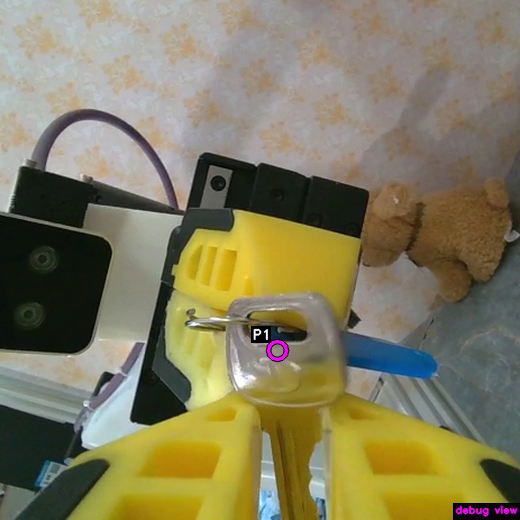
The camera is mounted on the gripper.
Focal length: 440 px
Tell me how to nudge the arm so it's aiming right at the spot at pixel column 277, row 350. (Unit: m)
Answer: 0.00 meters to the left / 0.02 meters up
